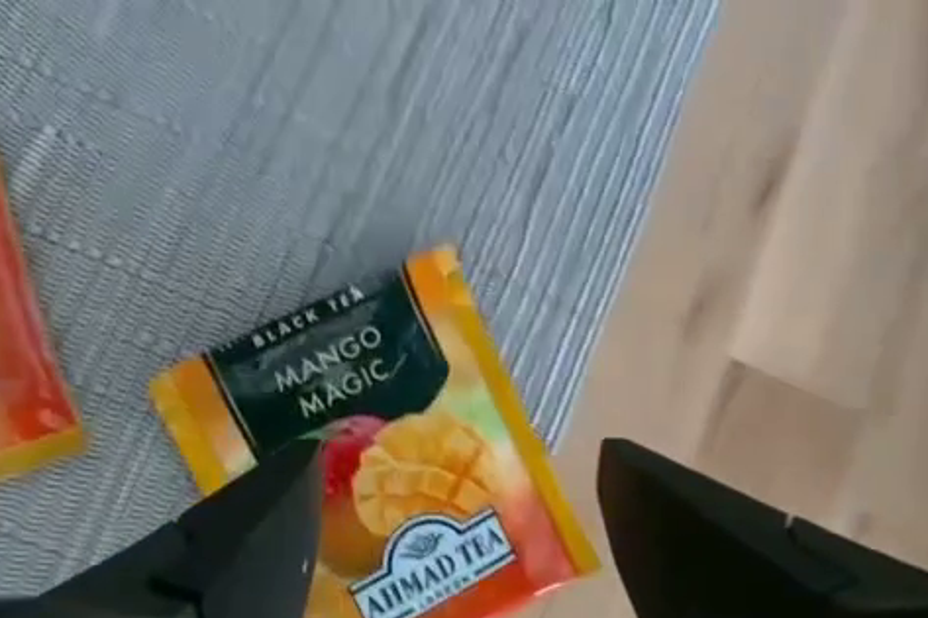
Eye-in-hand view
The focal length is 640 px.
Query: Work out how much the end effector should move sideways and vertically to point at the orange-yellow tea sachet seen at column 367, row 379. A rough figure will do.
Result: left 2 cm, then up 1 cm
